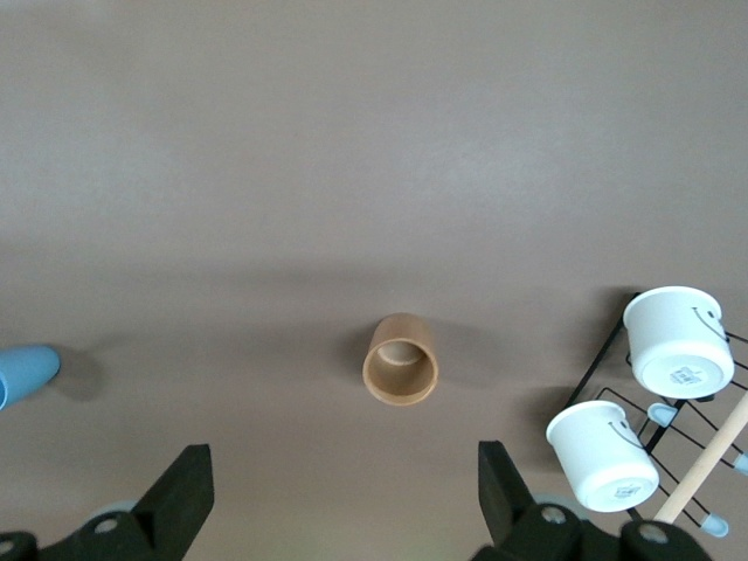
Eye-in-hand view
Query: What forward distance along the gripper's axis separates the fingertips from the tan cup located at x=401, y=367?
Result: 43.0 centimeters
Query: How far to go forward till I'm level with the white cup located at x=681, y=359?
Result: 27.1 centimeters
Query: so is the white cup located at x=681, y=359 left of the tool tip or what
Return a boolean.
Result: False
Query: does the gripper's pointing line pass within 5 centimeters of the tan cup located at x=401, y=367
Return a boolean.
Result: False
